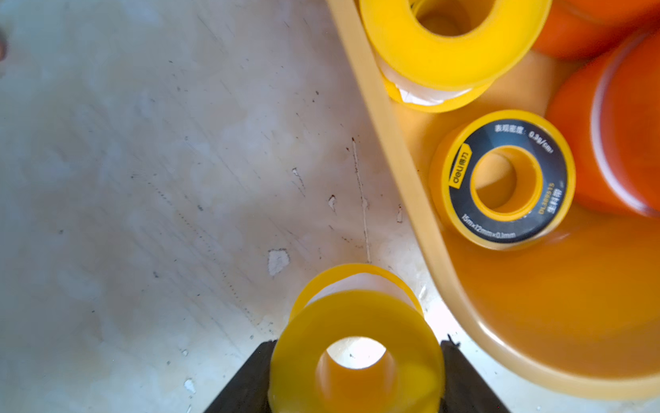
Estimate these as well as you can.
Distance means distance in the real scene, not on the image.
What's the length of the vector from the spot at pixel (x=505, y=65) to the spot at pixel (x=99, y=28)?
18.3 cm
Is the spot at pixel (x=505, y=65) nearer than 17 cm to the camera or not?
yes
please estimate depth for the spot at pixel (x=99, y=28)
14.1 cm
Between the spot at pixel (x=628, y=289) and the spot at pixel (x=81, y=21), what's the distance?
25.8 cm
nearer the camera? the spot at pixel (x=398, y=155) or the spot at pixel (x=628, y=289)
the spot at pixel (x=398, y=155)
Please report the distance between the lens and the spot at pixel (x=81, y=21).
14.2 cm
